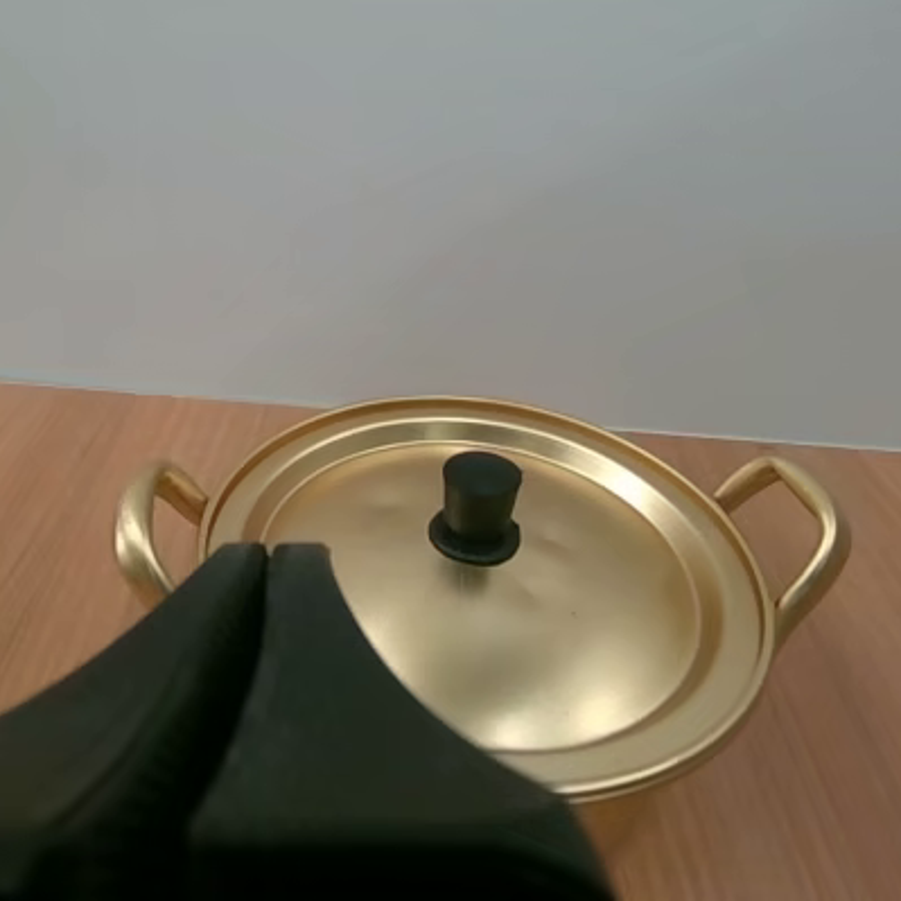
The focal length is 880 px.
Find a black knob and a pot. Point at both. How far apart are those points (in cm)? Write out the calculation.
Black knob: at (475, 529), depth: about 24.6 cm
Pot: at (574, 606), depth: about 23.8 cm
Offset in the image plane: about 3.2 cm
Depth offset = 24.6 - 23.8 = 0.8 cm
Distance = sqrt(offset in the image plane^2 + depth offset^2) = sqrt(3.2^2 + 0.8^2) = 3.3 cm
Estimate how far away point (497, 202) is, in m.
0.399
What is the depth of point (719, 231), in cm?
40.2
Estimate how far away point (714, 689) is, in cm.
21.1
